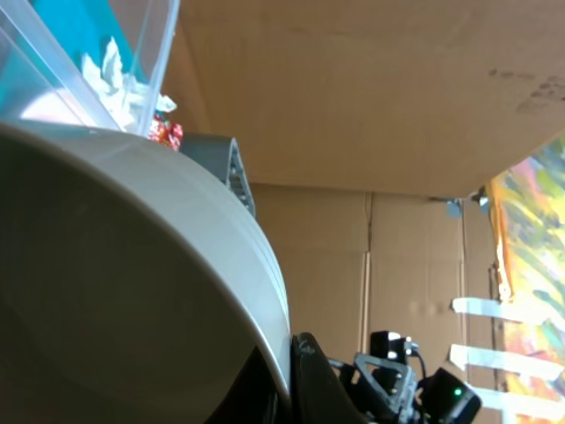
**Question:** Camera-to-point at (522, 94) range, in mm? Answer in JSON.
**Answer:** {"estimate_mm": 704}

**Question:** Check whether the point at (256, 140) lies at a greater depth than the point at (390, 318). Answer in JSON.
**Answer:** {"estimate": false}

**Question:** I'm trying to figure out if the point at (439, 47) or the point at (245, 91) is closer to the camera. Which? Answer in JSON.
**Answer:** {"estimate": "point at (439, 47)"}

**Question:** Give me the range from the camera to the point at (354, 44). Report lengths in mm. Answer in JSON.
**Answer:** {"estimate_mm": 616}

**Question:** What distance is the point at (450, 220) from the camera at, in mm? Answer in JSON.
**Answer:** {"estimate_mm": 1234}

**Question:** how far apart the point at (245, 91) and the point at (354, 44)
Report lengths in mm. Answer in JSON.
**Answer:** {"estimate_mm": 237}

